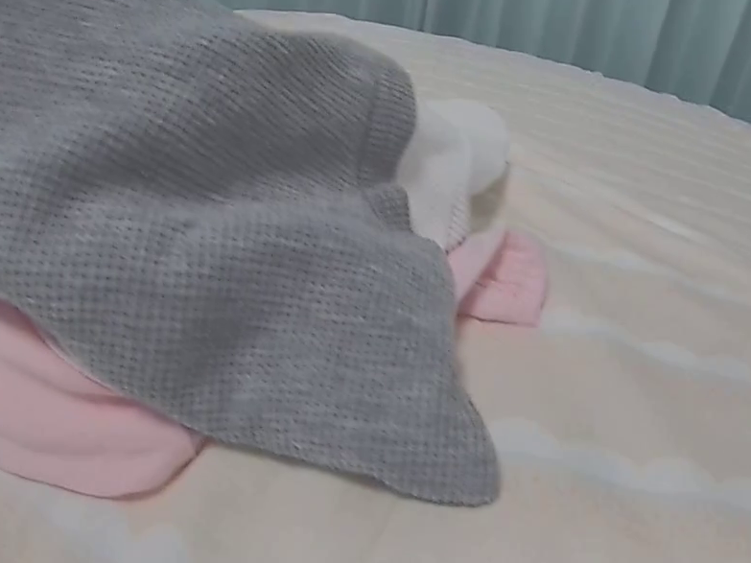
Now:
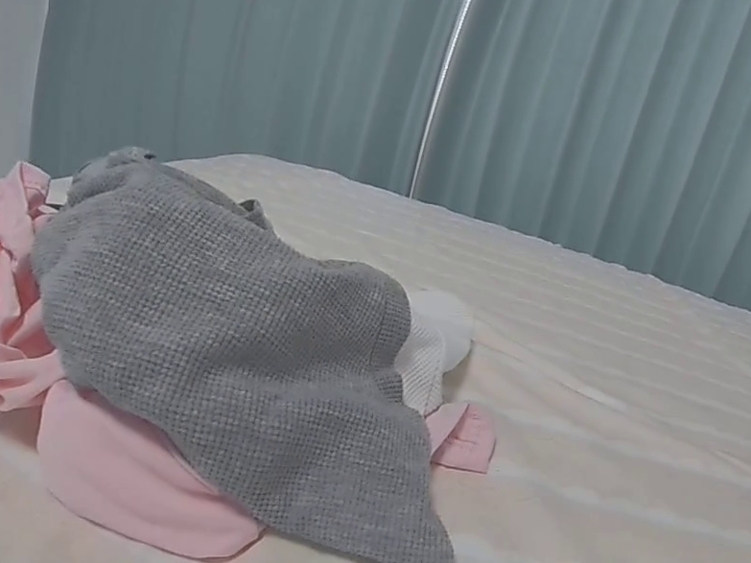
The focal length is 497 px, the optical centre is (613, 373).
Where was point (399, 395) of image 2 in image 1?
[404, 219]
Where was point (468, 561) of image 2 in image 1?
[520, 463]
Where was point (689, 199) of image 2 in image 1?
[744, 26]
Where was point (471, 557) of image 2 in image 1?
[524, 456]
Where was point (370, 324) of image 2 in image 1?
[353, 114]
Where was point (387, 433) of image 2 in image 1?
[382, 269]
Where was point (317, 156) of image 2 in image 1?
[319, 8]
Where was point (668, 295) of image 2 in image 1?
[729, 128]
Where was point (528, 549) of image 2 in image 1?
[607, 436]
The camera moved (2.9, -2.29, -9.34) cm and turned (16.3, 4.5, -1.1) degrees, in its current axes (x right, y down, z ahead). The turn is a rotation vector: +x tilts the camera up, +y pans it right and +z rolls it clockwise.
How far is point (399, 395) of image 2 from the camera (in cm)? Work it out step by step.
Same point in image 1: (404, 219)
Lens distortion: too large to triangulate
Depth by eye ~ 28.3 cm
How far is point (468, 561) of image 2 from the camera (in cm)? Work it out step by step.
Same point in image 1: (520, 463)
Lens distortion: too large to triangulate
Depth by eye ~ 23.4 cm
